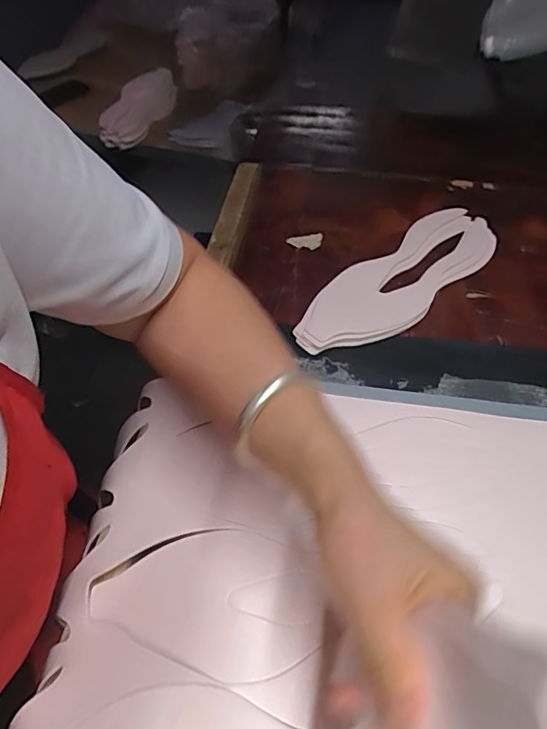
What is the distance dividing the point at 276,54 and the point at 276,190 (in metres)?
0.622

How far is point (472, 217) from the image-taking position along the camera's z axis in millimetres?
636

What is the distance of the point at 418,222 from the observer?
0.643m

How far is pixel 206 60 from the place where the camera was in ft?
3.735

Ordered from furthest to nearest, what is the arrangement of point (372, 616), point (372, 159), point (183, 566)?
point (372, 159) > point (183, 566) > point (372, 616)

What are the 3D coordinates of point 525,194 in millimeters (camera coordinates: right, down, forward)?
(338, -227, 673)

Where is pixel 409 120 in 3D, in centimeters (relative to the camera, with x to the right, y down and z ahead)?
(22.0, -39.5, 81.1)

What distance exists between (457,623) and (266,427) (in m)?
0.135

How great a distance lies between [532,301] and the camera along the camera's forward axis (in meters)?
0.558

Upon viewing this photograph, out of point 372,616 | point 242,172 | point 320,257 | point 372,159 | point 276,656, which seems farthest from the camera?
point 372,159

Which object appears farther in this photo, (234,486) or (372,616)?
(234,486)

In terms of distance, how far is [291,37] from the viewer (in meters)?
1.148

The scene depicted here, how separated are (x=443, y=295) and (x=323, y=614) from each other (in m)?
0.365

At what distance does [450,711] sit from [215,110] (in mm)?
1224

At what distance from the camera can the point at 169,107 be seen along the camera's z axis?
117.0 centimetres

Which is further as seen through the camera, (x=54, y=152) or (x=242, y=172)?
(x=242, y=172)

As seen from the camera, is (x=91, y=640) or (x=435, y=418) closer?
(x=91, y=640)

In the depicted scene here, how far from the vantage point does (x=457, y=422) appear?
438 mm

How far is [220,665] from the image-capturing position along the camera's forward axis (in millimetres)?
331

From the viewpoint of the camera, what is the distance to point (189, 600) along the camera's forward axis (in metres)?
0.359

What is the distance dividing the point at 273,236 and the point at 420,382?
266 millimetres

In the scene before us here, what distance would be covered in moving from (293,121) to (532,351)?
0.545 meters

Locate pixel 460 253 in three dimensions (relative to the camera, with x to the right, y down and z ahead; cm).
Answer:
(22.4, -13.3, 60.0)
